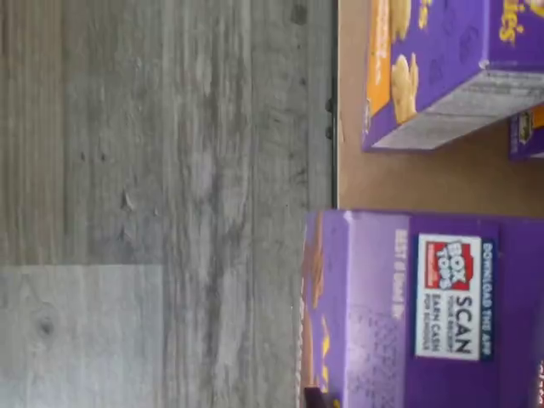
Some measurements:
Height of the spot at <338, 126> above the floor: 0.07 meters.
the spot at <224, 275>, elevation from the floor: 0.00 meters.
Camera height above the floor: 0.43 meters.
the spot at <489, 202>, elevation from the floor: 0.07 meters.
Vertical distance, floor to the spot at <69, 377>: 0.00 meters.
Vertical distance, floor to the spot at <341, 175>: 0.07 meters.
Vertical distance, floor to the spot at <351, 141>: 0.07 meters.
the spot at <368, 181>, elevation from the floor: 0.07 meters.
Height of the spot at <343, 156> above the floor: 0.07 meters.
